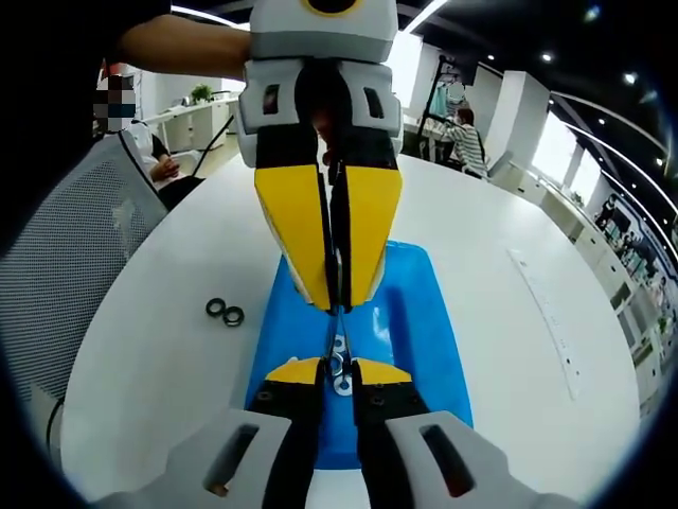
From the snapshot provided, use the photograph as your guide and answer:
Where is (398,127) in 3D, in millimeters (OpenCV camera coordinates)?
(25, -58, 84)

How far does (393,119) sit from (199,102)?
3914mm

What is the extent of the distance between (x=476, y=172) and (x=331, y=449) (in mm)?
2094

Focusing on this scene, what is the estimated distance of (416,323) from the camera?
175 mm

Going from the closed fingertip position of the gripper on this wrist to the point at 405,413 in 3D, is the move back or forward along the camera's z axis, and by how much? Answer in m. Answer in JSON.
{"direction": "back", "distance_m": 0.065}

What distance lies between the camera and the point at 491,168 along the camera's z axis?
58.81 inches

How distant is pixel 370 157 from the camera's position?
7.5 centimetres

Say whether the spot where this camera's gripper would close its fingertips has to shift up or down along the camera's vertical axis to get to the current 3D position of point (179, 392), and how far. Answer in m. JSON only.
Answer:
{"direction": "down", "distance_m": 0.037}

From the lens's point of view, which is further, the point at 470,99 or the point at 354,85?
the point at 470,99

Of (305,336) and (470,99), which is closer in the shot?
(305,336)

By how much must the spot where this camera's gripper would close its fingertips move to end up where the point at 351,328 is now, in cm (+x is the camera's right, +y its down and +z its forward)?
(0.5, -0.4, 5.7)

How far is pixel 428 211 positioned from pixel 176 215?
0.413 m

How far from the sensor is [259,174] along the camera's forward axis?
65 millimetres

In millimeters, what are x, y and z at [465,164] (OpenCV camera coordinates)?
(1192, -903, 1766)

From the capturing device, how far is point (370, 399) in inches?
2.74

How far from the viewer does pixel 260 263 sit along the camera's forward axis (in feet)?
0.728

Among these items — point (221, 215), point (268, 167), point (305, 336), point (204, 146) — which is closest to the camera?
point (268, 167)

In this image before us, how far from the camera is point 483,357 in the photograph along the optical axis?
0.174 metres

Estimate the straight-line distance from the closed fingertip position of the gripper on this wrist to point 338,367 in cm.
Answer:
3.4

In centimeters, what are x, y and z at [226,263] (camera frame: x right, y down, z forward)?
(-12.0, 0.4, 21.3)

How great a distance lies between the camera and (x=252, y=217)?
0.912ft

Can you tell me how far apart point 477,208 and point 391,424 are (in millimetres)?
528

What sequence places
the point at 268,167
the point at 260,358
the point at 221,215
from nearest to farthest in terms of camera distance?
the point at 268,167 → the point at 260,358 → the point at 221,215

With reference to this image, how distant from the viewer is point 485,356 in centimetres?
17.5

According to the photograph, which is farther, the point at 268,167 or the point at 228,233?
the point at 228,233

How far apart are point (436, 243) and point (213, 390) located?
316 millimetres

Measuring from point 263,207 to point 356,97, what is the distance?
0.228 feet
